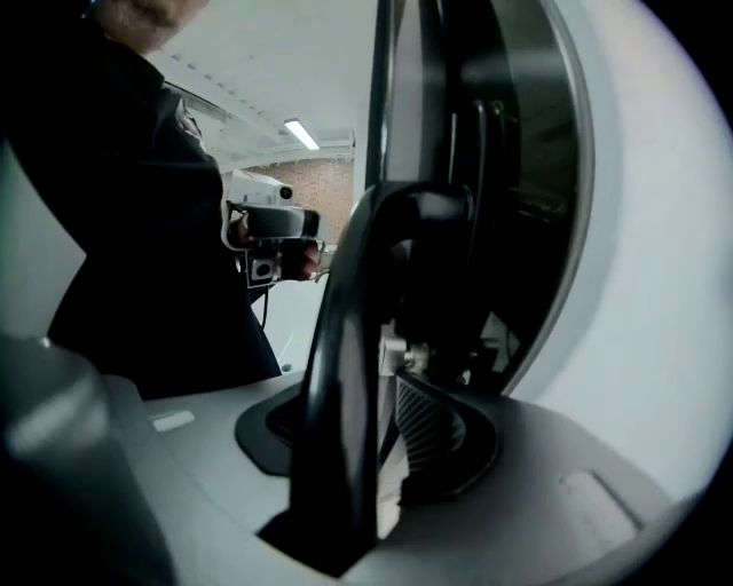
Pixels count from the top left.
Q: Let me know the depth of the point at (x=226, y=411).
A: Roughly 0.05 m.
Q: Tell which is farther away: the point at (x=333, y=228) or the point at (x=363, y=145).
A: The point at (x=333, y=228).
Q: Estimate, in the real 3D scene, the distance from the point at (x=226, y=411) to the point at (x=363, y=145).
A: Roughly 2.75 m.
